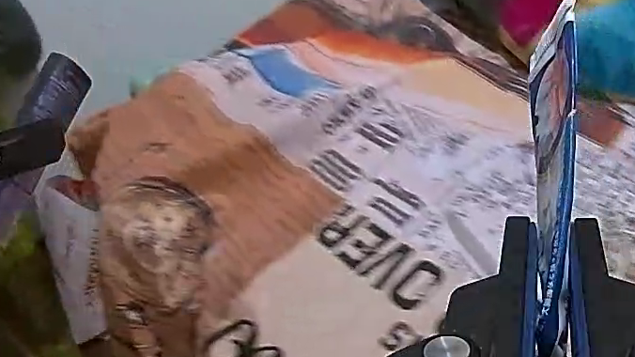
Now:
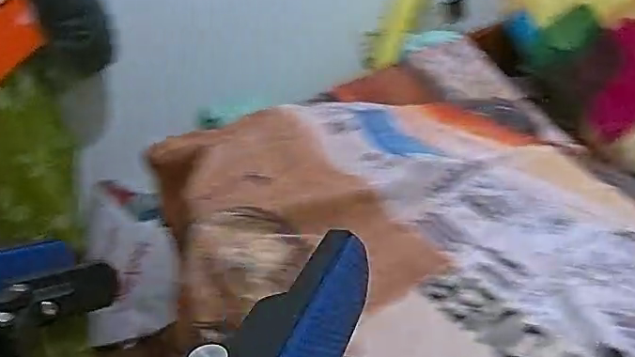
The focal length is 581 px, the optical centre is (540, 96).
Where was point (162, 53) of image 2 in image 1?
[88, 36]
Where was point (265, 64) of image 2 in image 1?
[192, 25]
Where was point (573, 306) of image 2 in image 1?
[470, 235]
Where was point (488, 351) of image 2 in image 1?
[383, 297]
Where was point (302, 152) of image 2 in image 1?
[198, 109]
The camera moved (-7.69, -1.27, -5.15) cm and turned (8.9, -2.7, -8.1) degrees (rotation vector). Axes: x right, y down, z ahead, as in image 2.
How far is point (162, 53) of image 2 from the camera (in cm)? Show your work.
Same point in image 1: (88, 36)
Lens distortion: too large to triangulate
Estimated depth: about 108.3 cm
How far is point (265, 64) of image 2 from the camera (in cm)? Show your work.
Same point in image 1: (192, 25)
Lens distortion: too large to triangulate
Estimated depth: about 127.1 cm
